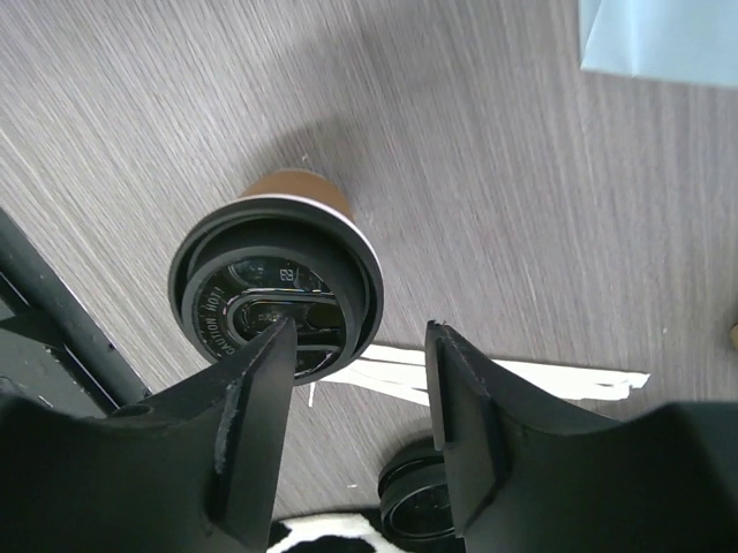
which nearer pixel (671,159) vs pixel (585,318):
pixel (671,159)
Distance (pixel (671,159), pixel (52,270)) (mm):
395
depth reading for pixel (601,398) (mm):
359
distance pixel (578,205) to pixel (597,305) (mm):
82
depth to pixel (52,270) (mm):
289
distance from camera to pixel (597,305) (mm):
320
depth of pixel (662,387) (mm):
362
